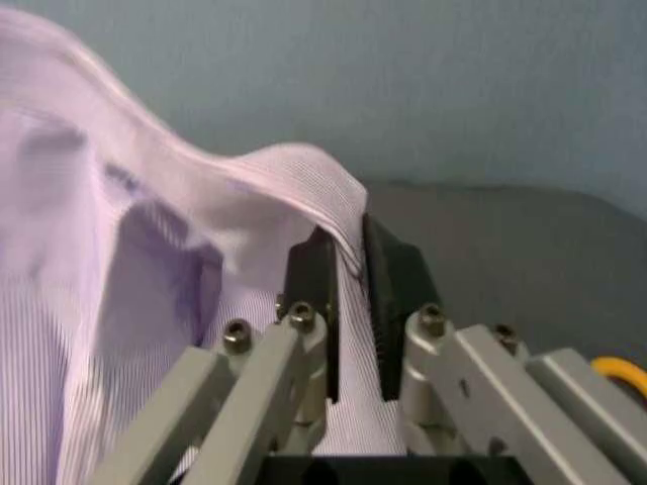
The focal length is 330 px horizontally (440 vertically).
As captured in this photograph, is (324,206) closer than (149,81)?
Yes

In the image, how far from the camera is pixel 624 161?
1.151 ft

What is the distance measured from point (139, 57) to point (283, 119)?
0.18 meters

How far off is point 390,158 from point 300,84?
13.0cm

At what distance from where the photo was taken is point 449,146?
38.8 cm

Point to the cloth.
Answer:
(213, 222)

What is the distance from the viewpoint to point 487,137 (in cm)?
37.3

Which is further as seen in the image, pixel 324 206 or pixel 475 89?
pixel 475 89

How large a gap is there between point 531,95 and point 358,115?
180 millimetres

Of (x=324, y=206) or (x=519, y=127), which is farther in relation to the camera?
(x=519, y=127)

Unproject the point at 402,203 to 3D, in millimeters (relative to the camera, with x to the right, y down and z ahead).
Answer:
(100, -37, 400)

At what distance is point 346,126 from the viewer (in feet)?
1.31

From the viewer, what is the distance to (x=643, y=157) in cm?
34.1

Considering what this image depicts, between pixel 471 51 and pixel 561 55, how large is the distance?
8.1 cm

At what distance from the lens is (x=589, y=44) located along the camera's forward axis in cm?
29.6

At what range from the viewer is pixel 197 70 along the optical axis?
0.39m

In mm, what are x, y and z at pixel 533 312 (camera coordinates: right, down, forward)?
(195, 48, 298)

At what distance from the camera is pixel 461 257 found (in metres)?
0.34
